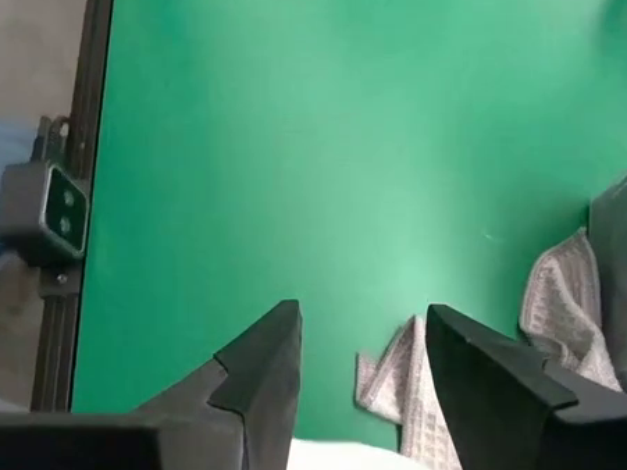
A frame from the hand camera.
Question: Which sits closer to the camera, the point at (114, 15) or the point at (129, 370), in this frame?
[A] the point at (129, 370)
[B] the point at (114, 15)
Answer: A

Question: Check if the point at (67, 383) is closer to camera than the point at (463, 280).
[A] No
[B] Yes
Answer: B

Question: Depth reading at the point at (484, 31)?
[A] 59.9 cm
[B] 39.6 cm
Answer: B

Question: Tell me if the point at (205, 192) is nearer to the camera than 20 cm.
[A] No
[B] Yes
Answer: A

Question: I'd like the distance from the camera to the point at (416, 277).
[A] 29.3 cm
[B] 15.7 cm
[C] 54.5 cm
Answer: A

Question: What's the as-the-crow-flies distance from the point at (416, 277) to the point at (484, 31)?
[A] 24.7 cm
[B] 203.7 cm
[C] 100.8 cm
[D] 49.9 cm
Answer: A

Question: Please give distance of the point at (67, 383) from the point at (205, 192).
[A] 2.2 cm
[B] 14.3 cm
[C] 4.1 cm
[D] 7.7 cm
Answer: B

Question: Give an estimate of the distance between the point at (463, 280) and the point at (129, 370).
[A] 9.4 cm
[B] 32.1 cm
[C] 21.4 cm
[D] 14.2 cm
Answer: C

